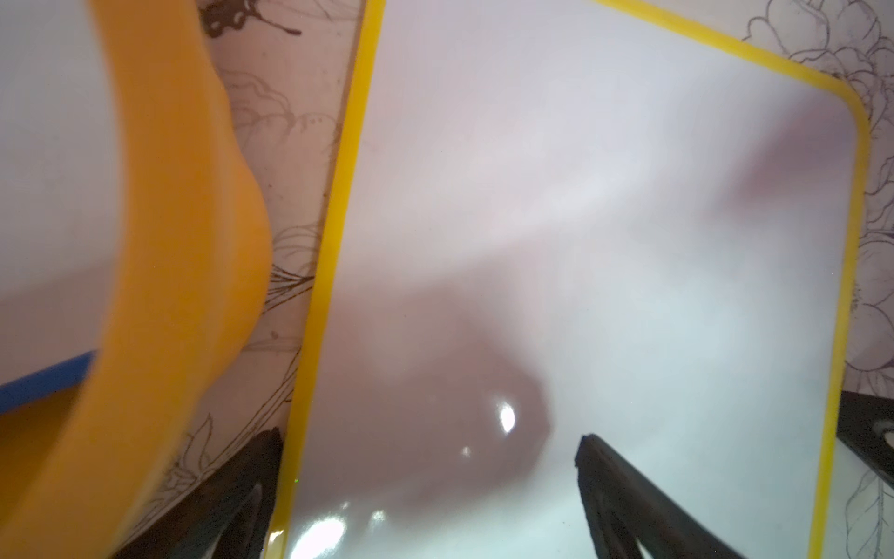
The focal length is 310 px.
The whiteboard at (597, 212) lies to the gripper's right.
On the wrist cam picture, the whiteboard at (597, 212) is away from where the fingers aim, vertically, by 0.057 m up.
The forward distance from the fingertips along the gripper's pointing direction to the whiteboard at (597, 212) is 0.043 m.
